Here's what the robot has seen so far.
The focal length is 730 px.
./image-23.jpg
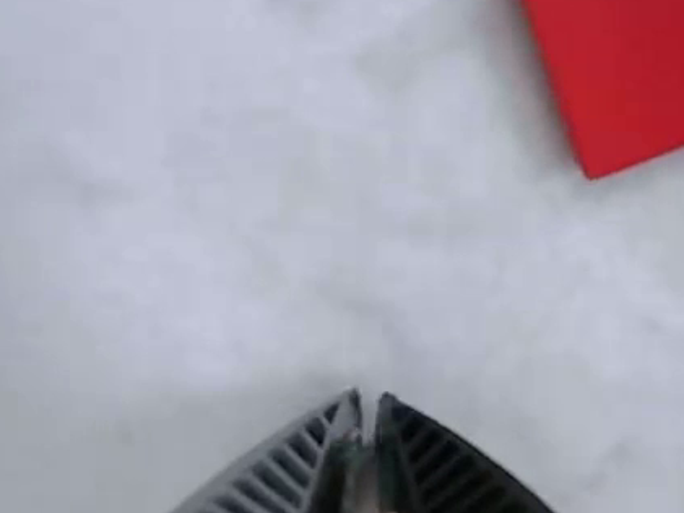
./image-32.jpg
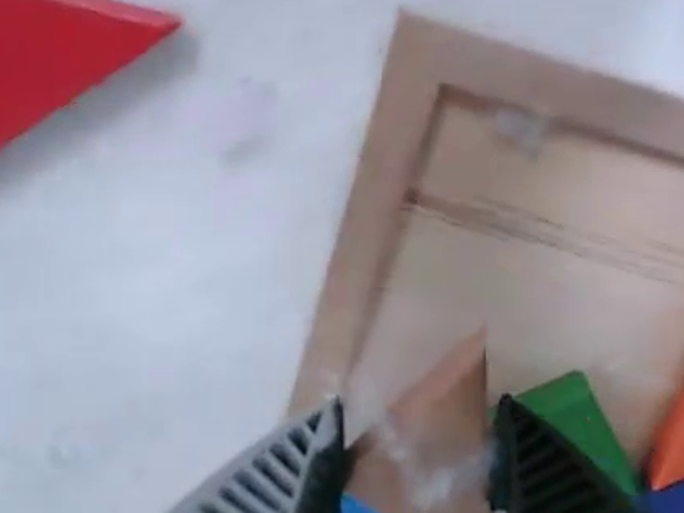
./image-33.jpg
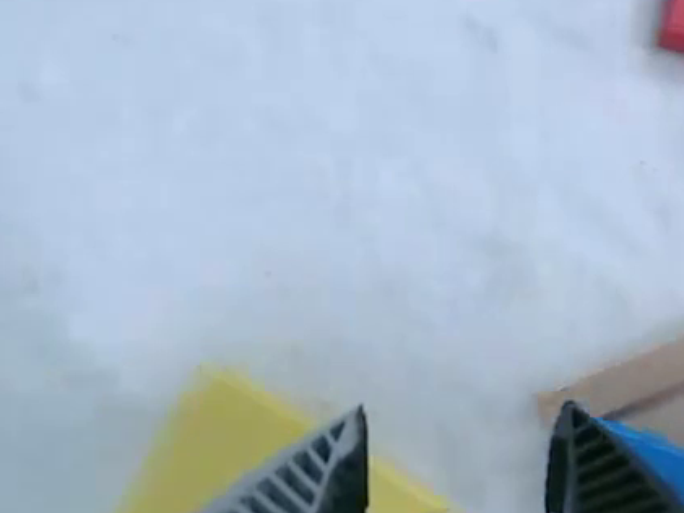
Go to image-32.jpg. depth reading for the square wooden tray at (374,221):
154 millimeters
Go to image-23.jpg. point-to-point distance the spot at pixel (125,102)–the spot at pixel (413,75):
43 millimeters
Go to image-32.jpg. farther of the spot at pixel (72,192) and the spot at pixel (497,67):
The spot at pixel (72,192)
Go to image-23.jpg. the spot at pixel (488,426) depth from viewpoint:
133 millimeters
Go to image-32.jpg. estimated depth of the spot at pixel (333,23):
139 millimeters
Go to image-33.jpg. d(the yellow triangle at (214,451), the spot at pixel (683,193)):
127 millimeters
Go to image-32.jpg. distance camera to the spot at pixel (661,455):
169 millimeters
